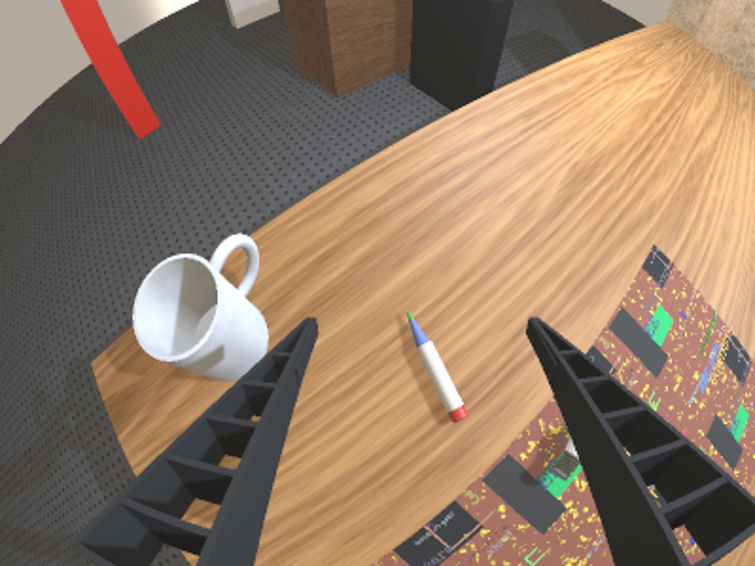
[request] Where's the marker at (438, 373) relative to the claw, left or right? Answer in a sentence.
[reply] For alignment with the marker at (438, 373), the direction of travel is right.
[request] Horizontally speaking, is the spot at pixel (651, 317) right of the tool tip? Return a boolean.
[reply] true
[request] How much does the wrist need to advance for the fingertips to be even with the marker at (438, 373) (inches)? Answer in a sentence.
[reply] The marker at (438, 373) lies ahead of the gripper tips, along the gripper axis, by 2.5 inches.
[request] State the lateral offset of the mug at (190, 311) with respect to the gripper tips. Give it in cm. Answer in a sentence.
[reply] The left/right gap between the gripper fingers and the mug at (190, 311) measures 18.0 centimetres to the left.
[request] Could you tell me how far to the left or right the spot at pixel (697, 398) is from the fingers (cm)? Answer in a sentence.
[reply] Centering the tool tip on the spot at pixel (697, 398) calls for a sideways translation of 27.8 centimetres to the right.
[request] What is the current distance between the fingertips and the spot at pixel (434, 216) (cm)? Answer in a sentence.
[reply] From the fingertips, the distance to the spot at pixel (434, 216) comes to 18.0 centimetres.
